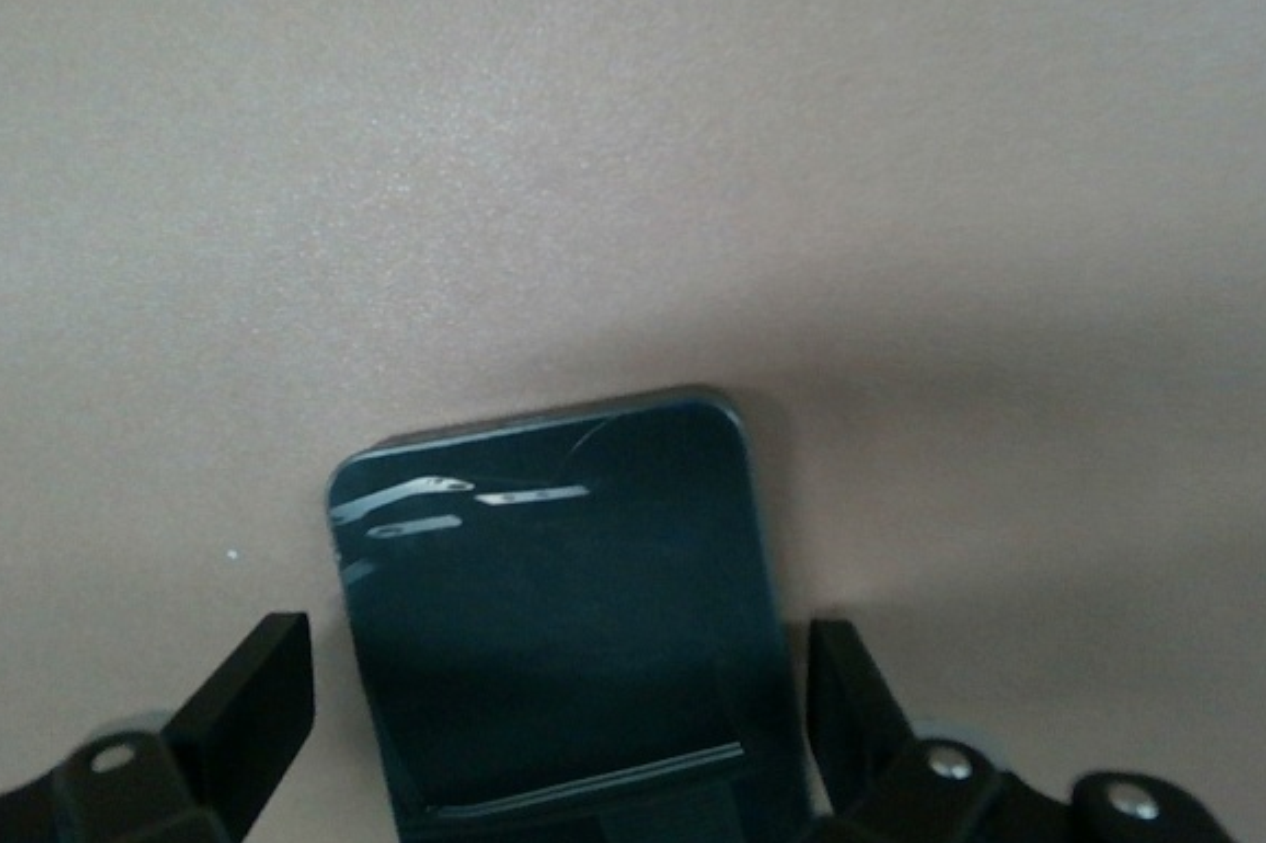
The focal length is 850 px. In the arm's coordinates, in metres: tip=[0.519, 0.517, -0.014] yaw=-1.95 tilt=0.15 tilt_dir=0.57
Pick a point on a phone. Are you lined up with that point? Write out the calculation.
Phone: pixel (564, 614)
Where the gripper would land: (567, 640)
Offset right in the image: about 0.003 m
Offset up in the image: about 0.013 m
Image right, in the arm's axes = (cos(yaw), sin(yaw)) = (cos(-1.95), sin(-1.95)) = (-0.370, -0.929)
Image up, in the arm's axes = (-sin(yaw), cos(yaw)) = (0.929, -0.370)
Move = offset right * image right + offset up * image up = 0.003 * (-0.370, -0.929) + 0.013 * (0.929, -0.370) = (0.011, -0.008) m
Target = tip + move = (0.519, 0.517) + (0.011, -0.008) = (0.530, 0.509) m
Length of the move = sqrt(0.011^2 + (-0.008)^2) = 0.014 m
Lined up (within 0.02 m)? 0.014 < 0.02, so yes
